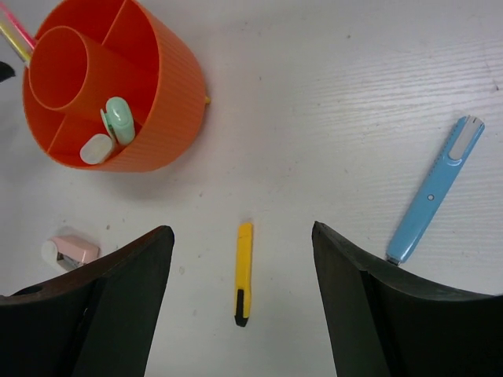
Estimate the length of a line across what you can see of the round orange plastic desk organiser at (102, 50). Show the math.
Physical size ≈ 16.1 cm
Opposite edges: (23, 86), (204, 86)
Size in pixels = 204 − 23 = 181 px
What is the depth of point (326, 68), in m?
0.282
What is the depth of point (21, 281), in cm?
40.9
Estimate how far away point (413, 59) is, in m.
0.258
